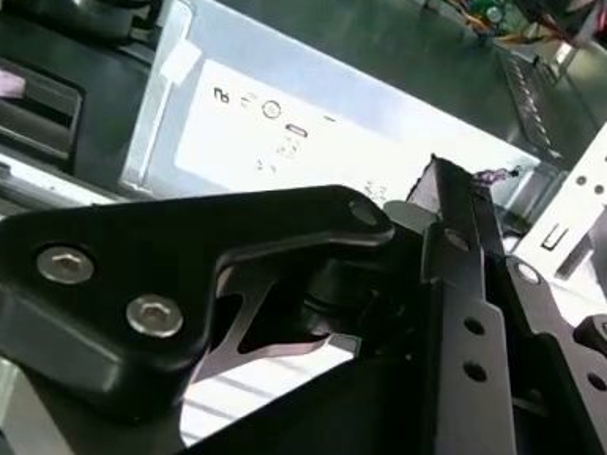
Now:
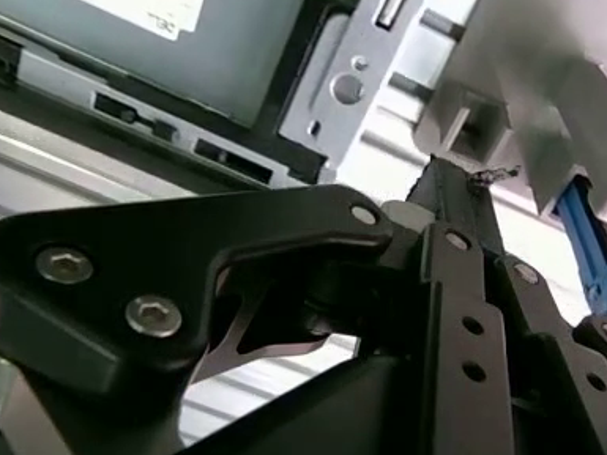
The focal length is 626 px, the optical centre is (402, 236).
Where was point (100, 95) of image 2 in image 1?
hidden
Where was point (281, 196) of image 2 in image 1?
on the gripper
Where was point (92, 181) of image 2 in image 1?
hidden
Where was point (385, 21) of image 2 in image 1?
[549, 244]
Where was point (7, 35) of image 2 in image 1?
hidden
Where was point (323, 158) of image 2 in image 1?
hidden
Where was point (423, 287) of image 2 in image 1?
on the gripper
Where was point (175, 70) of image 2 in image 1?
hidden
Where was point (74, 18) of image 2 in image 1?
hidden
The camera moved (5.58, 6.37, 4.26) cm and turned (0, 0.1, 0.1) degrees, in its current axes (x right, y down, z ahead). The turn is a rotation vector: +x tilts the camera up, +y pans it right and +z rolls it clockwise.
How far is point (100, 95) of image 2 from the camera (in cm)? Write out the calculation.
Match in image 1: hidden, so can't triangulate
Estimated depth ≈ 19.6 cm
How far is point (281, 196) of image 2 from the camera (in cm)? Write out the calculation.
Match in image 1: it moves with the camera, so can't triangulate
Estimated depth ≈ 10.8 cm
